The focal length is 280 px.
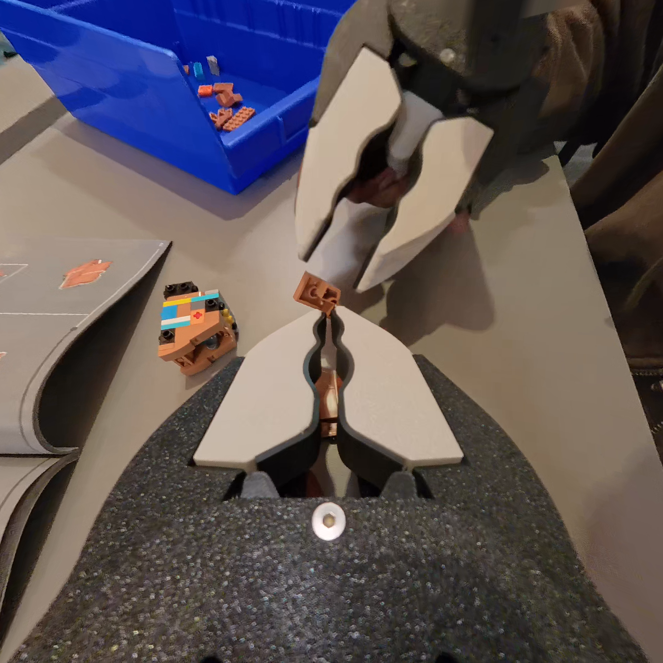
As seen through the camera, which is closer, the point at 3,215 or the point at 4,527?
the point at 4,527

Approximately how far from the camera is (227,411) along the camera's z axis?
0.248 ft

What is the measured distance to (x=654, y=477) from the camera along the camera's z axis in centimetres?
14.6

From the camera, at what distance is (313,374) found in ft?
0.335

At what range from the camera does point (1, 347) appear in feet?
0.482

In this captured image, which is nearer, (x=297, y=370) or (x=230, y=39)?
(x=297, y=370)

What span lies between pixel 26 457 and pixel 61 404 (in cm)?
3.2

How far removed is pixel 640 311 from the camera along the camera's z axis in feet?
0.586

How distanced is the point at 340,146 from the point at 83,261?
0.217m

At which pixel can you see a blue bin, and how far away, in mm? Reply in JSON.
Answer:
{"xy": [143, 107], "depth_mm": 227}

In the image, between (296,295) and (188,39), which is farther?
(188,39)

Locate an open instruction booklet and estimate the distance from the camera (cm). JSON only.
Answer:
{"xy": [54, 323], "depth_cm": 16.0}

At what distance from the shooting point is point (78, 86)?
260 mm

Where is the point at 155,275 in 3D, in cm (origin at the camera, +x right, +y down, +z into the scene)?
(-13.7, -4.4, 21.6)

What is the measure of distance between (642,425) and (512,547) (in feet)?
0.610

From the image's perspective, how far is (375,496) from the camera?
0.472 ft

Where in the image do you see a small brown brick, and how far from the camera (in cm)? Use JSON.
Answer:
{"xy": [317, 294], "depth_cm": 14.3}

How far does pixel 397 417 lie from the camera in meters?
0.074

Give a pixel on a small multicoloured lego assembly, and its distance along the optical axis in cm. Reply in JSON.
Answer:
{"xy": [195, 330], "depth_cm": 15.5}

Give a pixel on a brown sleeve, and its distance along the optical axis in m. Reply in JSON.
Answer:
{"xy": [617, 251], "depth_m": 0.200}

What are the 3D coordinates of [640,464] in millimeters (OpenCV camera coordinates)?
(166, 71, 149)

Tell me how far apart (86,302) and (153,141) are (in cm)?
18.5
